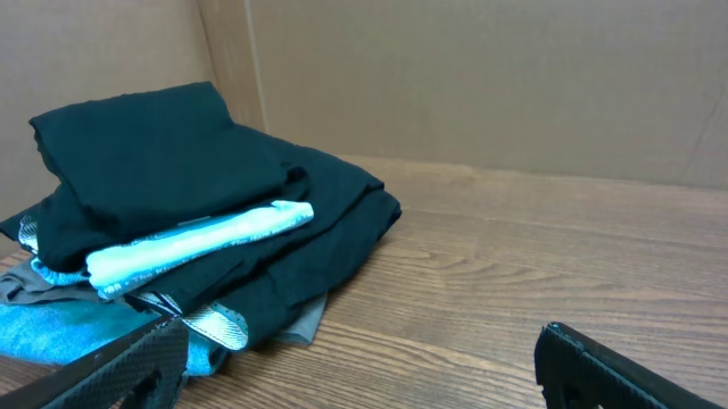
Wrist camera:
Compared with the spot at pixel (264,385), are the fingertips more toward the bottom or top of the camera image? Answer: The fingertips are nearer the top of the camera image than the spot at pixel (264,385).
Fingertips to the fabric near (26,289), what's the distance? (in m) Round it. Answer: That's about 0.35m.
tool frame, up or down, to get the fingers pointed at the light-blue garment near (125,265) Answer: It's down.
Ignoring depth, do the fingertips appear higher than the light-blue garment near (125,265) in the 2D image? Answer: No.
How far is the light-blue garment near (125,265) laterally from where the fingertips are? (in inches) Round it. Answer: 6in to the left or so.
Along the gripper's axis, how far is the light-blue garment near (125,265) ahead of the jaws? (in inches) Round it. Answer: 5in in the pointing direction.
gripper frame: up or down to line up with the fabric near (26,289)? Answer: You'd move down.
